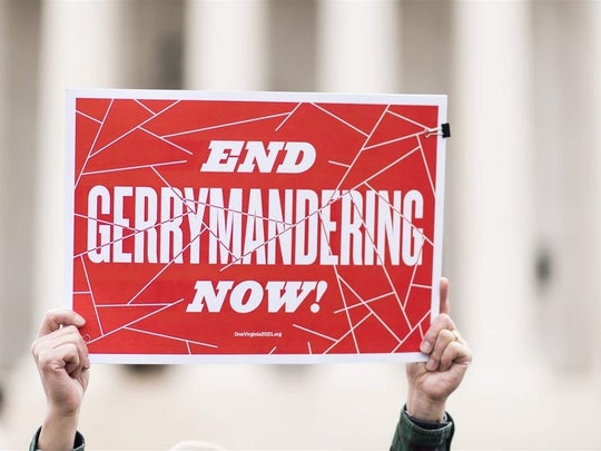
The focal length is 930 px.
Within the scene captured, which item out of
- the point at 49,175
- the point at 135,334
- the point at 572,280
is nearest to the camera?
the point at 135,334

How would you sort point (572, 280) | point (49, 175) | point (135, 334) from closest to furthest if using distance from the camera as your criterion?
point (135, 334), point (49, 175), point (572, 280)

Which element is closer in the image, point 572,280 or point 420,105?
point 420,105

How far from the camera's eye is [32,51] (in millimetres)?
41848

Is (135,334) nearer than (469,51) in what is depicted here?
Yes

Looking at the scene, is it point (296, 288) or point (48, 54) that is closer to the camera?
point (296, 288)

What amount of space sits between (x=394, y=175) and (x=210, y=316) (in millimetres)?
1360

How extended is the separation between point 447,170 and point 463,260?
8.51 m

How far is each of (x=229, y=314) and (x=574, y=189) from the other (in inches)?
1471

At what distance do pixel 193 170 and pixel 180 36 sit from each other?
39.1 m

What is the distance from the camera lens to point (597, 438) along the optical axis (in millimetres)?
26534

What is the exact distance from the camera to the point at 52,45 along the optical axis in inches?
1364

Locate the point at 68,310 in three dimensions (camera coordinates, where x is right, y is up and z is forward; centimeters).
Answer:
(-130, -48, 519)

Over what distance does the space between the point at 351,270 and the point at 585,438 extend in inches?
916

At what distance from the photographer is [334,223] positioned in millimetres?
5498

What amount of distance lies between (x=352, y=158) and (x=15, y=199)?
124 feet

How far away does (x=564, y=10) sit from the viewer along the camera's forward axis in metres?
41.7

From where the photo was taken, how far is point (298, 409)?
98.0 ft

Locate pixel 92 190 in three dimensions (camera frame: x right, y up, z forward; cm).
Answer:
(-119, 20, 531)

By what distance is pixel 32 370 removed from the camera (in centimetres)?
3367

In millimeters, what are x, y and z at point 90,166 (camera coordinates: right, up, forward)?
(-1210, 340, 5331)

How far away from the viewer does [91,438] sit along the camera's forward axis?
26849 mm

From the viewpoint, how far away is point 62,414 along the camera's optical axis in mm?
4744
